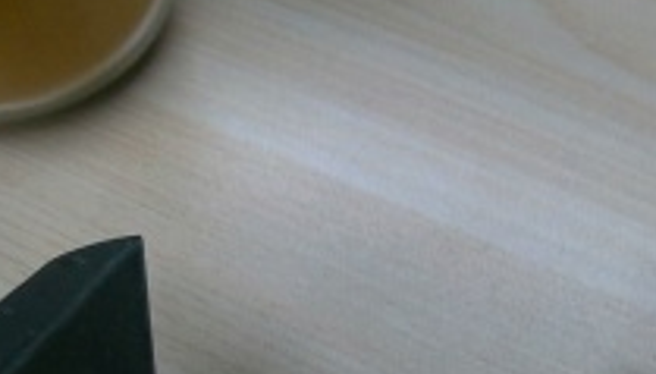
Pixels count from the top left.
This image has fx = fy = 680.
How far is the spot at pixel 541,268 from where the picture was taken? About 15.4 centimetres.
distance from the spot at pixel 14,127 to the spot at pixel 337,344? About 10.6 centimetres.
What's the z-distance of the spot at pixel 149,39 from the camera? About 18.6 centimetres.
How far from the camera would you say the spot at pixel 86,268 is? About 8.6 centimetres.
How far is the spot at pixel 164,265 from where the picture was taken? About 16.1 centimetres.
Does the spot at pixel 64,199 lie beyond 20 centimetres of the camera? No.
